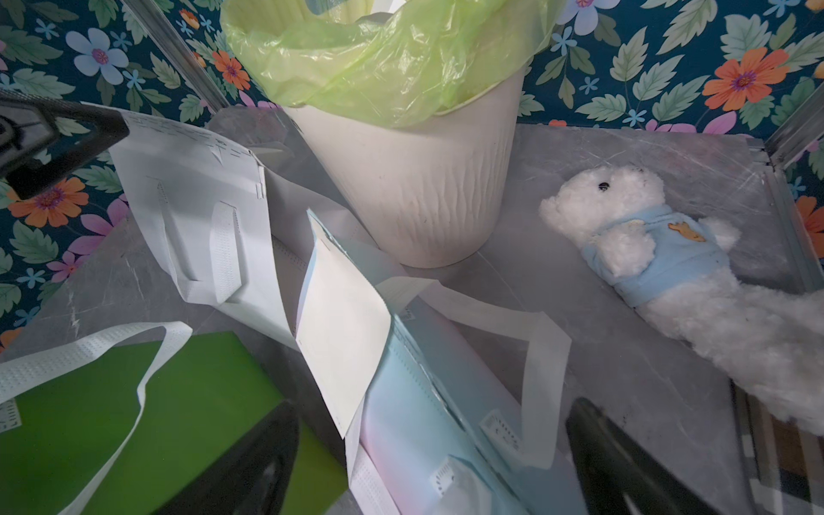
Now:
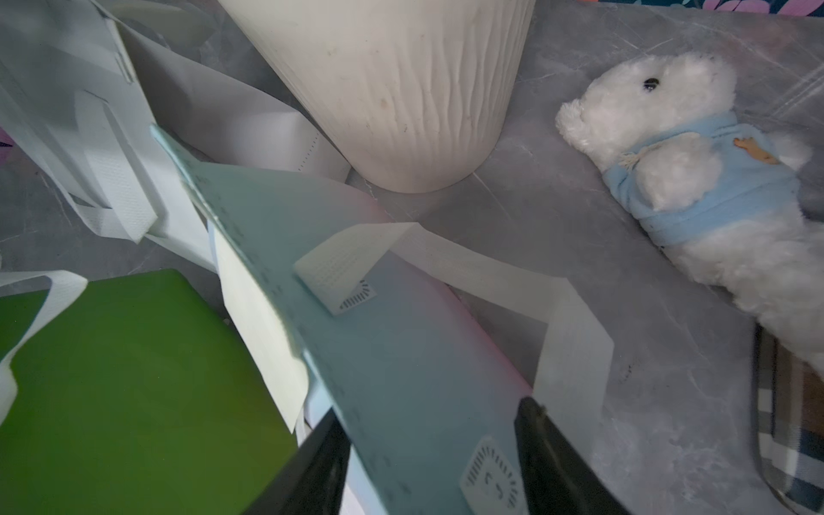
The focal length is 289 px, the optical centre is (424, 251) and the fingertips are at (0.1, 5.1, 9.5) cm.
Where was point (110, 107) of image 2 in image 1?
[236, 211]
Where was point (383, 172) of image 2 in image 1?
[406, 251]
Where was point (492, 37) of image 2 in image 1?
[484, 164]
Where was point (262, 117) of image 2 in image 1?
[324, 214]
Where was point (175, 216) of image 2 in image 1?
[254, 285]
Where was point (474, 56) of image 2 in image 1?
[472, 175]
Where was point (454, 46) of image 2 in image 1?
[459, 171]
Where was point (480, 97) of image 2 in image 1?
[479, 198]
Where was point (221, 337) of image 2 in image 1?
[265, 388]
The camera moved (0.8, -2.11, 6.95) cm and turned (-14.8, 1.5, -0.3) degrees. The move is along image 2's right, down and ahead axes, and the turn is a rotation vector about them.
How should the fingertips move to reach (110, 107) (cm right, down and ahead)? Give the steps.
In image 1: (236, 211)
Lens distortion: small
With the camera's turn undone = (236, 211) rotated by (14.8, -1.5, 0.3) degrees = (211, 128)
Parallax in x = 211 − 110 = 101 px
Pixels from centre = 211 − 424 = -213 px
Depth = (focal length × move right − pixels from centre × move ahead) ÷ parallax = (289 × 0.8 − (-213) × 6.95) ÷ 101 = (231.2 − (-1480.35)) ÷ 101 = 1711.55 ÷ 101 = 16.9 cm
Right of the camera ≈ -18.6 cm
Down from the camera ≈ -7.9 cm
From the fingertips = (right, down, depth) − fingertips = (-18.6, -7.9, 16.9) − (0.1, 5.1, 9.5) = (-18.7, -13.0, 7.4) cm
Between the fingers? no
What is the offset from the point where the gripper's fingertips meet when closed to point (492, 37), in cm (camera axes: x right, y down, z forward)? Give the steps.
In image 1: (484, 164)
Lens distortion: small, but non-square pixels can throw off triangulation
Estimated depth ≈ 18.2 cm
Right of the camera ≈ 4.2 cm
Down from the camera ≈ -12.6 cm
From the fingertips = (right, down, depth) − fingertips = (4.2, -12.6, 18.2) − (0.1, 5.1, 9.5) = (4.1, -17.7, 8.7) cm
Between the fingers? no
